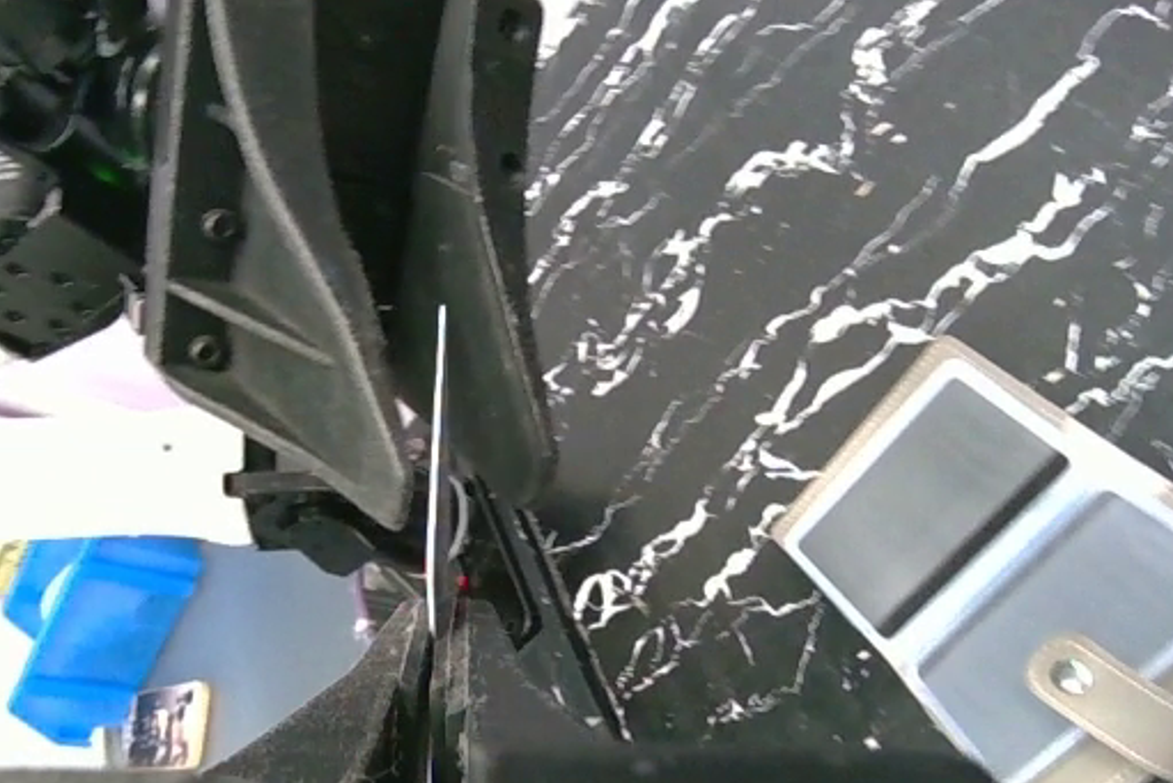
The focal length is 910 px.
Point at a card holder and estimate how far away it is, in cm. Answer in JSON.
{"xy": [1034, 577], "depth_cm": 29.0}
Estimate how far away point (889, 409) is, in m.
0.35
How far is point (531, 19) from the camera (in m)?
0.21
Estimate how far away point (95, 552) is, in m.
0.80
